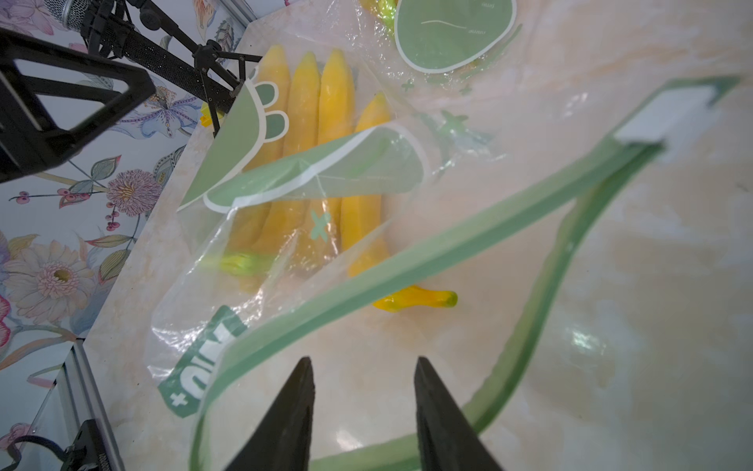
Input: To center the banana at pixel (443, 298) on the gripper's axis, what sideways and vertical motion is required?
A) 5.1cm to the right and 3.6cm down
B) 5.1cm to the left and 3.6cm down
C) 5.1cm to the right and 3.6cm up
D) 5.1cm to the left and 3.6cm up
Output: A
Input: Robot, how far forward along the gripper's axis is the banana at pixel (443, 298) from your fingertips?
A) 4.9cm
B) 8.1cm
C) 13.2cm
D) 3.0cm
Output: B
